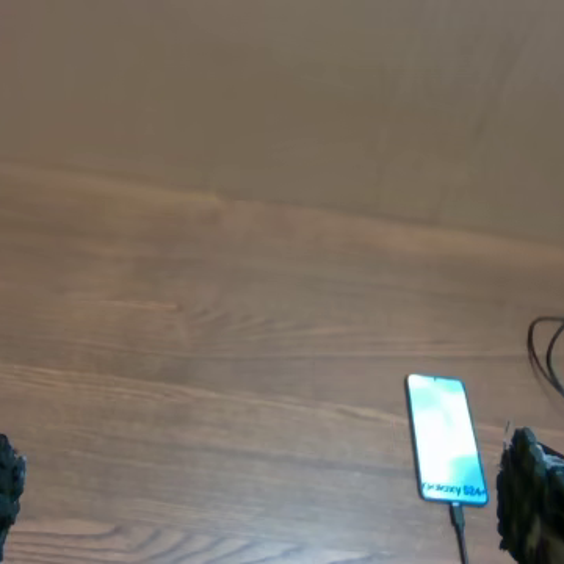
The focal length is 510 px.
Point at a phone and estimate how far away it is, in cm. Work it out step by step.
Location: (447, 456)
Edge pixels: (438, 376), (454, 502)
Size in the image = √((454 - 438)² + (502 - 376)²) = 127 px
Actual size ≈ 15.7 cm
Depth = focal length · actual size / size in the image = 510 · 15.7 / 127 = 63.0 cm
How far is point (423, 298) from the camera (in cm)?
76.0
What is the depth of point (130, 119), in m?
0.782
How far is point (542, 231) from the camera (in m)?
0.885
